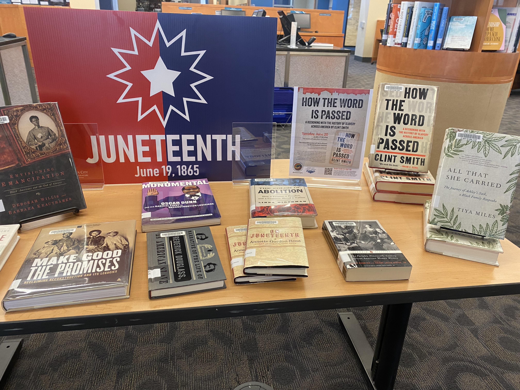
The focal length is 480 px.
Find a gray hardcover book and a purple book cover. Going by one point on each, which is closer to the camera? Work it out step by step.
Gray hardcover book: at (182, 262), depth: about 102.1 cm
Purple book cover: at (178, 202), depth: about 123.8 cm
Compare the depths: 102.1 < 123.8
Answer: gray hardcover book
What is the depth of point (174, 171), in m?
1.404
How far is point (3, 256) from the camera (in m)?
1.022
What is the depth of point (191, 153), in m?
1.391
